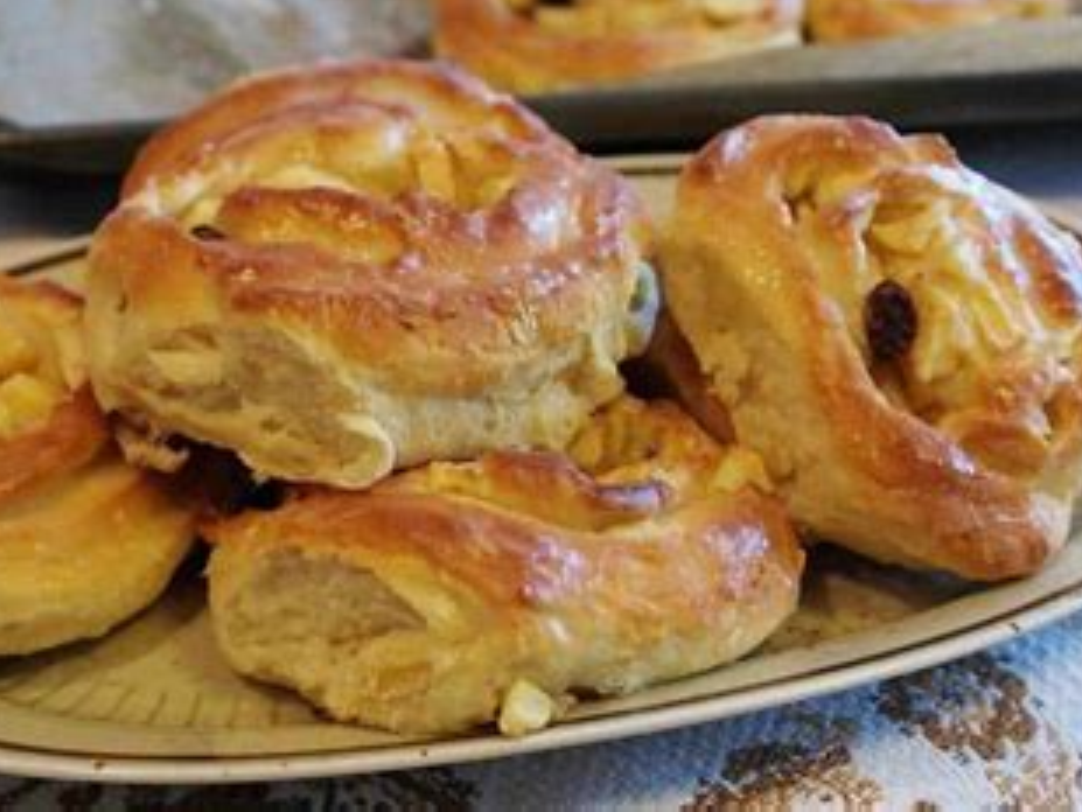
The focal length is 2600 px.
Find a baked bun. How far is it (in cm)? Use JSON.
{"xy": [512, 575], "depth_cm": 41.4}
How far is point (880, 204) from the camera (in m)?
0.48
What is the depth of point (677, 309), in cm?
47.9
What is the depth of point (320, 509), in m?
0.43
